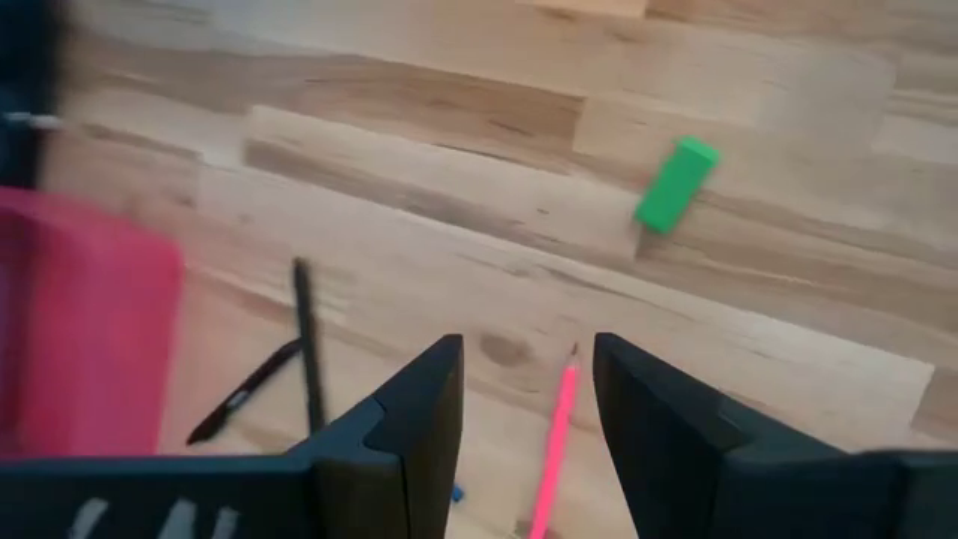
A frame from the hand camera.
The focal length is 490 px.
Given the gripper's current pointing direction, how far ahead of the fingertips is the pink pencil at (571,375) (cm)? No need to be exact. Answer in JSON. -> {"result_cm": 14}
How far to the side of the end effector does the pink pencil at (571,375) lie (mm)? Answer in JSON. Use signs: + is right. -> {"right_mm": 36}
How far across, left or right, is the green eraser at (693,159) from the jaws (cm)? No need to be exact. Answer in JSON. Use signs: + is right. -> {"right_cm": 9}
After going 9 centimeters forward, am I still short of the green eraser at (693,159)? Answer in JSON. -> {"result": true}
